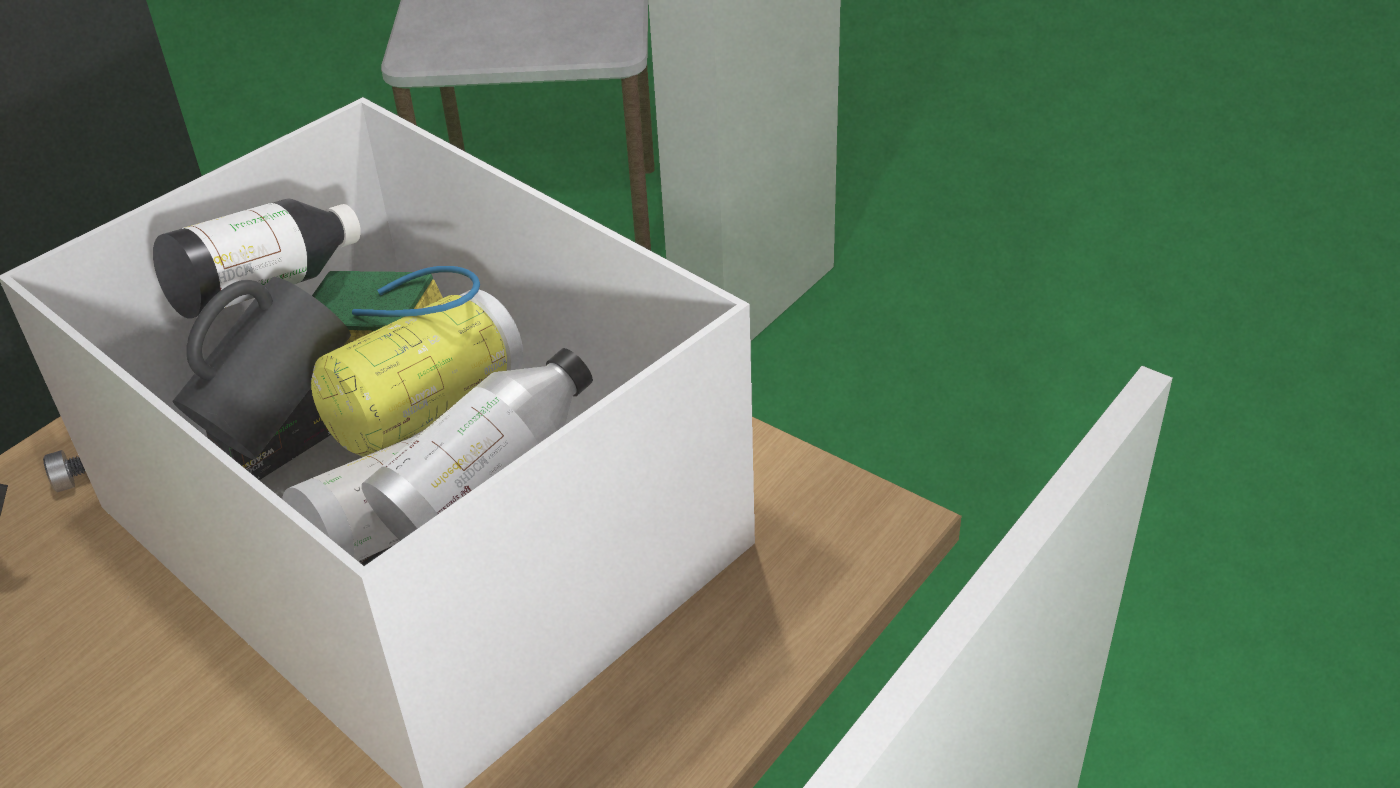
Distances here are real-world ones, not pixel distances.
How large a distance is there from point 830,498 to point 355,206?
1.449 ft

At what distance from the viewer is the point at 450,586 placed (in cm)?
80.6

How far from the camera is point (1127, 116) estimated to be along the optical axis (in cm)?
304.1

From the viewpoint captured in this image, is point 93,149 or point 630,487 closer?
point 630,487

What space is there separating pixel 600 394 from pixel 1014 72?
7.730ft

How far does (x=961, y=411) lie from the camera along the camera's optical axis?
7.805ft

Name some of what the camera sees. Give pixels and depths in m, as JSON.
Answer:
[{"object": "mug", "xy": [257, 362], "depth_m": 0.967}]

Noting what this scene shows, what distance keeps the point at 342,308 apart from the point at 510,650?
0.315 meters

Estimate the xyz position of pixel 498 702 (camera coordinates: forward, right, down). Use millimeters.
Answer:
(893, -124, 190)

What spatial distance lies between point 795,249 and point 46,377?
1663mm

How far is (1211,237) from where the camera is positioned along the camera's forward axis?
2.710m

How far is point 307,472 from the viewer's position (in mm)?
1121

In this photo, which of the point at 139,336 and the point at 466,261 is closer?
the point at 139,336

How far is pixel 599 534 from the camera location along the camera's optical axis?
2.934ft

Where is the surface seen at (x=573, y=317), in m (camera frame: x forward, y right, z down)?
(1.055, -0.092, -0.056)

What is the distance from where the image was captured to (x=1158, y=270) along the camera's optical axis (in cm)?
264.1

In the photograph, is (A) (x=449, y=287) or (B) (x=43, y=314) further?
(A) (x=449, y=287)

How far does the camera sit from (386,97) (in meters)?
3.227
